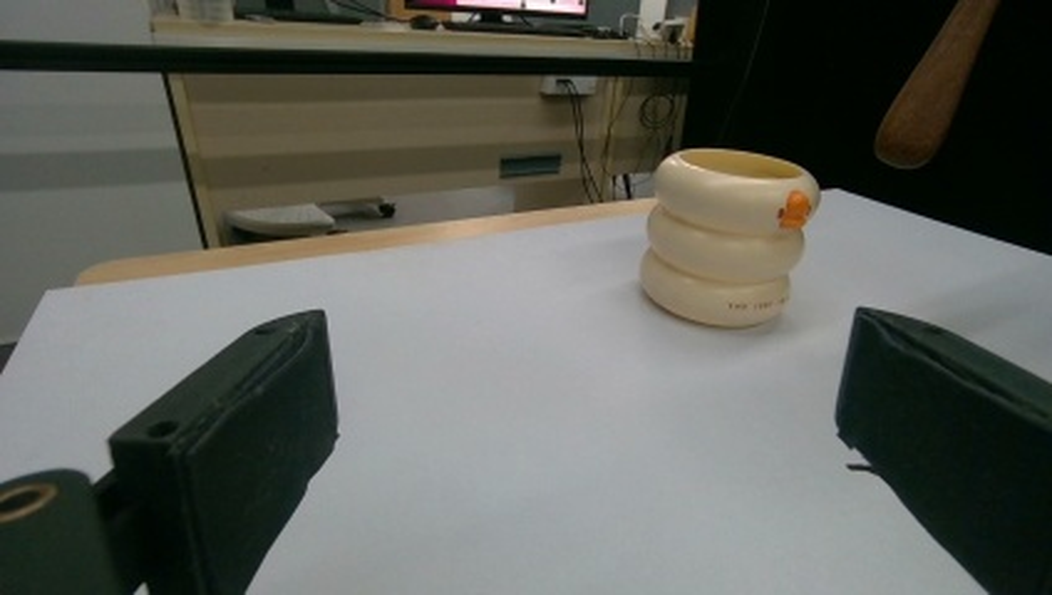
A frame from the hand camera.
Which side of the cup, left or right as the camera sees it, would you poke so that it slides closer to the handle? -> left
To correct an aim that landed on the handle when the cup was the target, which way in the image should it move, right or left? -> left
